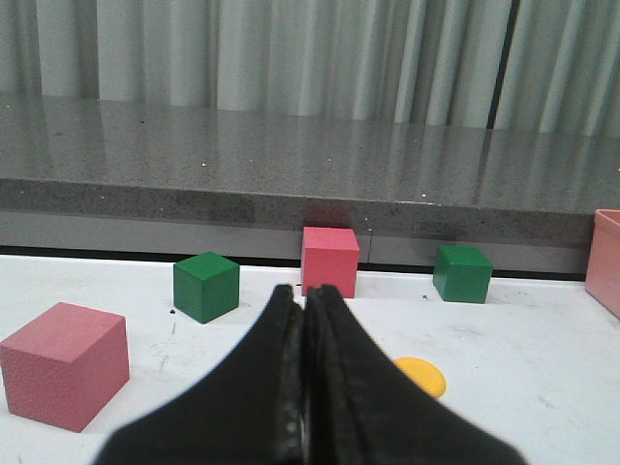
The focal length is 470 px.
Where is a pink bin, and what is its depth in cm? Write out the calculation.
Location: (604, 265)
Endpoints: (602, 209), (602, 303)
Span in pixels = 303 - 209 = 94 px
Physical span: about 10.9 cm
Distance = focal length * physical span / span in pixels = 470 * 10.9 / 94 = 54.5 cm
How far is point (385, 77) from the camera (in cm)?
117.2
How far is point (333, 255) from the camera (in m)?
0.510
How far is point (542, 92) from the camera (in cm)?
118.2
